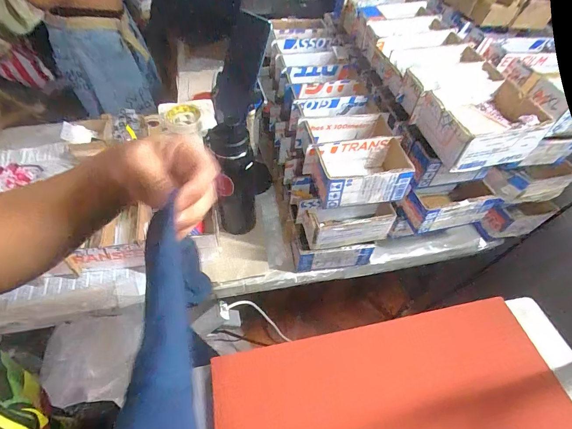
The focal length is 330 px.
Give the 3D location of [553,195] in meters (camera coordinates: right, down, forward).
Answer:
(0.593, -0.043, 0.731)

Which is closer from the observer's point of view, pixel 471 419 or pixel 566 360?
pixel 471 419

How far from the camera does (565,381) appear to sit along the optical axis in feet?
1.530

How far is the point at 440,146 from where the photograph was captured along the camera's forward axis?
563 mm

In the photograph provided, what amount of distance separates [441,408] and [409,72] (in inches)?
21.10

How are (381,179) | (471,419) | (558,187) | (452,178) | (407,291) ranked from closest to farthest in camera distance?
1. (471,419)
2. (381,179)
3. (452,178)
4. (558,187)
5. (407,291)

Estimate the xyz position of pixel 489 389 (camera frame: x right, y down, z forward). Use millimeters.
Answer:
(268, 230, 433)

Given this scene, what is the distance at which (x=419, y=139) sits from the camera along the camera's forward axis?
2.003 ft

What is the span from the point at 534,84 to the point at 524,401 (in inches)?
20.77

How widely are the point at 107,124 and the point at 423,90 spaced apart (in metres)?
0.801

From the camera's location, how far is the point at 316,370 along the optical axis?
44.6 cm

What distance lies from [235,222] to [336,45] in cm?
53.2

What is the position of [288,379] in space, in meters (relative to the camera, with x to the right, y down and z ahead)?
(0.004, 0.223, 0.446)

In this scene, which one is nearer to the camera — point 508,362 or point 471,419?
point 471,419

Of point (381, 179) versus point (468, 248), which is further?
point (468, 248)

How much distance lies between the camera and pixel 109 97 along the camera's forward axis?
117.0cm

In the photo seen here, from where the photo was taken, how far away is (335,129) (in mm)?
661

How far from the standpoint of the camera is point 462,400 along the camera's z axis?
42.5 cm

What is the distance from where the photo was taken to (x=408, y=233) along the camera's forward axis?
0.761m

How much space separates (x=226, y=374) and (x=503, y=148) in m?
0.551

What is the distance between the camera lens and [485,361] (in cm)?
45.3

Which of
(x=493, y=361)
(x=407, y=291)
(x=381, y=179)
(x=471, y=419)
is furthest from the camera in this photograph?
(x=407, y=291)

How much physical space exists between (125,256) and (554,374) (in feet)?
2.371
